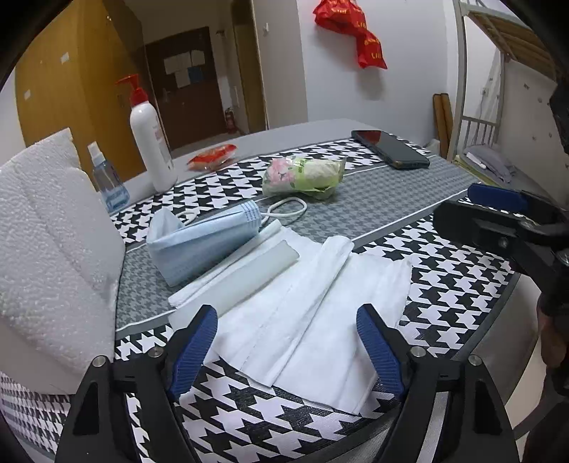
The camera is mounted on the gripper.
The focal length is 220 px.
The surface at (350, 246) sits 161 millimetres from the camera.
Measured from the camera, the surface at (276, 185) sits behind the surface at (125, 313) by 70 millimetres.
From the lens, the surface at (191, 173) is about 332 millimetres away.
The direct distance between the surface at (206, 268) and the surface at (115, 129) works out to 1721 millimetres.
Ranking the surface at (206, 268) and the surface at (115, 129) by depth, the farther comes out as the surface at (115, 129).
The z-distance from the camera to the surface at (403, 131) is 1479 millimetres.
